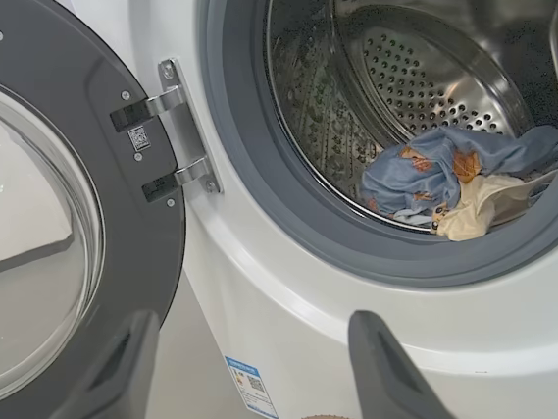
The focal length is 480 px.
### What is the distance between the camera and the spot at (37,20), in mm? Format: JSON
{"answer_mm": 368}

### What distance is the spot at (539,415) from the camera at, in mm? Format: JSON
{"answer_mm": 362}

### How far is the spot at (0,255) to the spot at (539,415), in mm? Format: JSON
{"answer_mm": 440}

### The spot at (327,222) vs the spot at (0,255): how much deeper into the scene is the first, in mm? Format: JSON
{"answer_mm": 79}

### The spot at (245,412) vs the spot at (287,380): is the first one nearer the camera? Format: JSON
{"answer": false}

